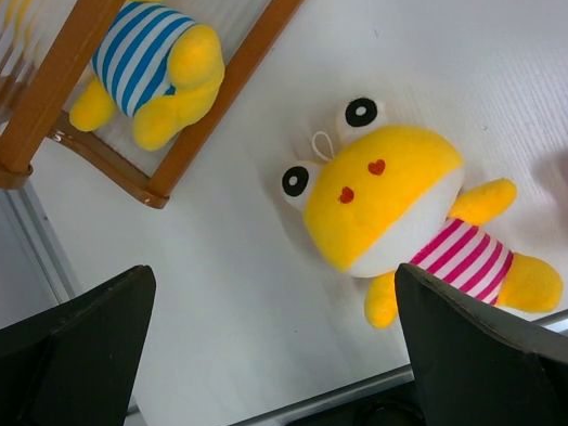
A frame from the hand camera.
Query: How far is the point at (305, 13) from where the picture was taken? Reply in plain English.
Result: Maybe 358 millimeters.
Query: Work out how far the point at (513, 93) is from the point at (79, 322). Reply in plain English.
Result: Roughly 361 millimeters in a straight line.
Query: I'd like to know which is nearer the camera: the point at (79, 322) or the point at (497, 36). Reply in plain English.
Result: The point at (79, 322) is in front.
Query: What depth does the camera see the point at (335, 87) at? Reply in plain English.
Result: Looks like 361 millimeters.
